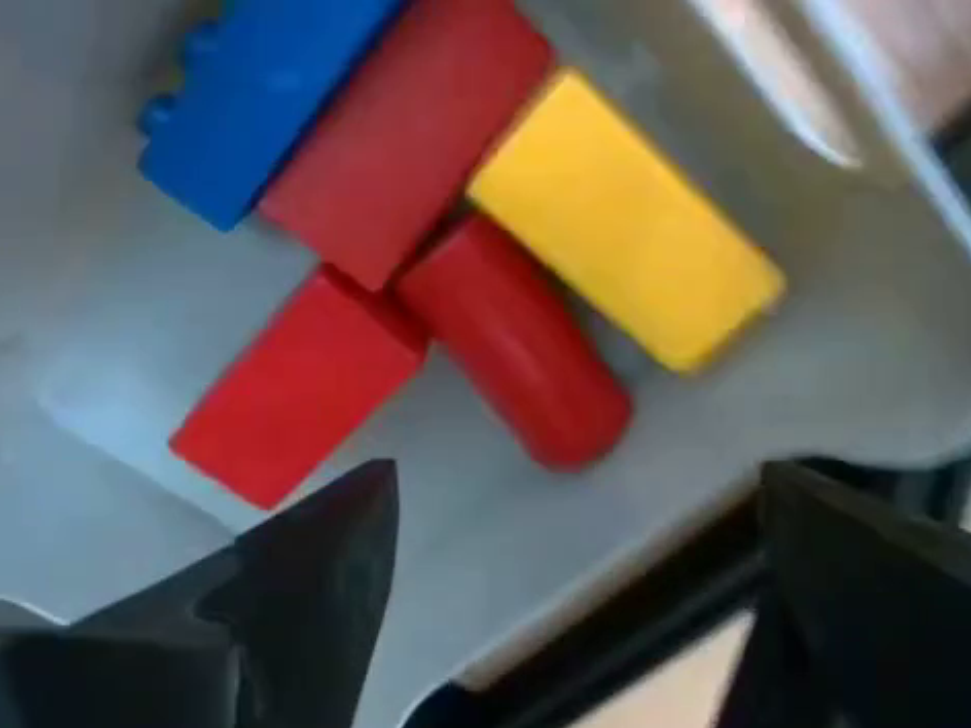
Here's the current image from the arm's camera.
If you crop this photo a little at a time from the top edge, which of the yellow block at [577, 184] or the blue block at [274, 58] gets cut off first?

the blue block

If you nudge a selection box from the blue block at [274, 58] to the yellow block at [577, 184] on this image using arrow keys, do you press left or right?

right

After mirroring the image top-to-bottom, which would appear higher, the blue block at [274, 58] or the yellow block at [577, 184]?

the yellow block

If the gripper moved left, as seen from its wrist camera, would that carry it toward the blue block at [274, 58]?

yes

